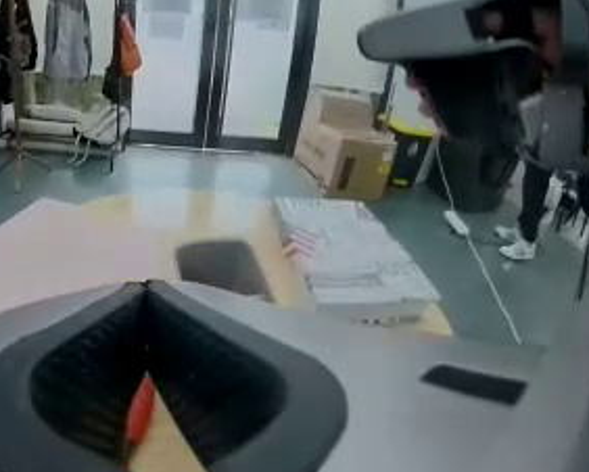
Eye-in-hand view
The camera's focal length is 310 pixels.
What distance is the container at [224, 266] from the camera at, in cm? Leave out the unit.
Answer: 34.2
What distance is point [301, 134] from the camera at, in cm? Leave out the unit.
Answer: 273.0
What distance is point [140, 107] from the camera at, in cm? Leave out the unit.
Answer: 225.9
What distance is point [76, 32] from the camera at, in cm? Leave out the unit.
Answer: 149.1
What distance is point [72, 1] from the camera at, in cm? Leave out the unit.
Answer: 132.4
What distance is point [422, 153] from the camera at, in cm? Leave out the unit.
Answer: 286.7
